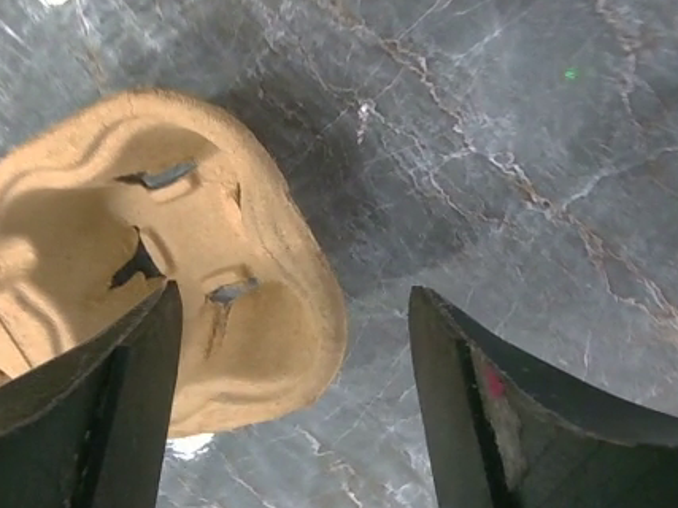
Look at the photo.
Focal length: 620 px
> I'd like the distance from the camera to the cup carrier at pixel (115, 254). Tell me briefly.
8.3 inches.
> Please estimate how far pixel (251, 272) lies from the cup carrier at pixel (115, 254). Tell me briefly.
Around 1.9 inches, point to point.
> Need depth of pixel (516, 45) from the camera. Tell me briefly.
The depth is 6.9 inches.
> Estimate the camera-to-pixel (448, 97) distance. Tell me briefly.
7.2 inches from the camera.
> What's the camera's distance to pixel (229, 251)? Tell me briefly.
8.5 inches, roughly.
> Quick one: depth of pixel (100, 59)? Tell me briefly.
It's about 7.7 inches away.
